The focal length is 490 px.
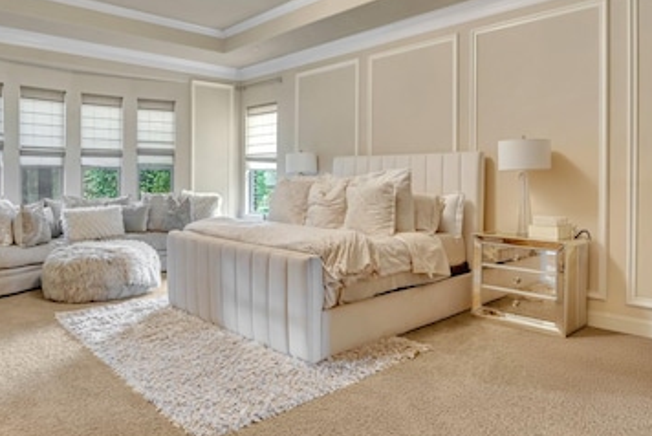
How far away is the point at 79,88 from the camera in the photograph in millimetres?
5719

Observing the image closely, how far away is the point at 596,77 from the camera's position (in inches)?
137

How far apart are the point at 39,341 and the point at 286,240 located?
1.76 m

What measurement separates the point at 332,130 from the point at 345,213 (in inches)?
67.6

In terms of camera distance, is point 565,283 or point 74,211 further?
point 74,211

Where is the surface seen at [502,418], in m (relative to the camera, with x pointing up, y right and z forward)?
(-0.89, 0.80, 2.29)

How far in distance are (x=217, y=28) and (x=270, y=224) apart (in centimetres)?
298

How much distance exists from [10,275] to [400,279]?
11.6 ft

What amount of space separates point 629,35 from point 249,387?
3.32 meters

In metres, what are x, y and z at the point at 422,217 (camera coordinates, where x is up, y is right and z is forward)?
(0.02, 0.78, 4.03)

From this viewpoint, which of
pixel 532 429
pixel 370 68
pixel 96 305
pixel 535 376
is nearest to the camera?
pixel 532 429

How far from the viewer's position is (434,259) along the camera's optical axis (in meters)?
3.56

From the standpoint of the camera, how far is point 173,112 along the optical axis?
6.43 meters

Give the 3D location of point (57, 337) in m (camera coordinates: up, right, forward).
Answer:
(-0.79, -1.79, 3.40)

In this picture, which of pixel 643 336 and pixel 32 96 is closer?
pixel 643 336

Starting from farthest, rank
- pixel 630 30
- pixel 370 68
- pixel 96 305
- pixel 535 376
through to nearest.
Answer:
1. pixel 370 68
2. pixel 96 305
3. pixel 630 30
4. pixel 535 376

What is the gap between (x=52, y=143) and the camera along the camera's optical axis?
5625 mm

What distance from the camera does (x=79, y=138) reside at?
19.0ft

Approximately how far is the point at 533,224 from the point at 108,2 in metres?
4.47

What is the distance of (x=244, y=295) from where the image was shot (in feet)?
10.8

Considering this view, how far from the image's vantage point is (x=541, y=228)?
350 cm

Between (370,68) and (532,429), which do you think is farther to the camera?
(370,68)

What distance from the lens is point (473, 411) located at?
2.36 m
